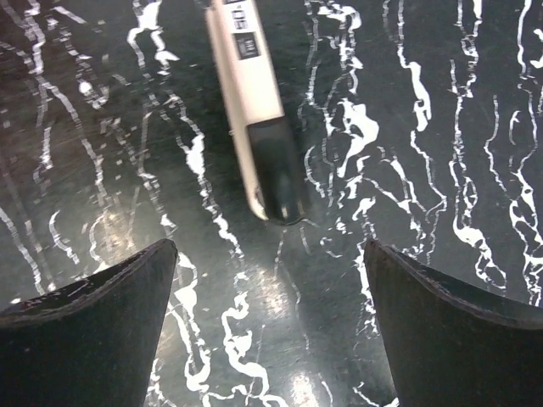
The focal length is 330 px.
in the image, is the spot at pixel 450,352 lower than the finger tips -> yes
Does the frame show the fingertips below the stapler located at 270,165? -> yes
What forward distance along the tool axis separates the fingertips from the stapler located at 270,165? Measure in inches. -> 2.6
